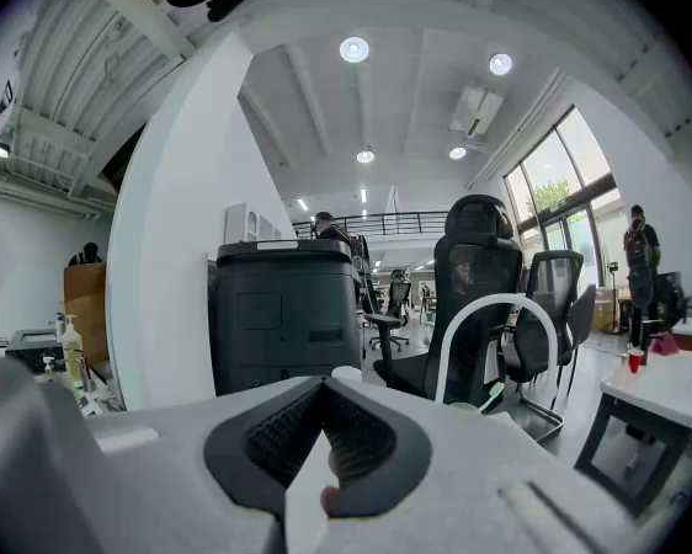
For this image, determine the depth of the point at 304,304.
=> 60.9 centimetres
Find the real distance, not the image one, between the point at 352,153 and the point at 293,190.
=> 237.9 centimetres
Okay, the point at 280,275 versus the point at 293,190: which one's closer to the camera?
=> The point at 280,275
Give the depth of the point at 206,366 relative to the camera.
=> 46.0 centimetres
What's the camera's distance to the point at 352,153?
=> 532.7 centimetres
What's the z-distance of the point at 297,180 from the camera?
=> 596.1 centimetres
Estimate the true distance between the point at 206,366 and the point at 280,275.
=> 39.0 centimetres
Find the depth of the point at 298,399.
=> 7.4 centimetres
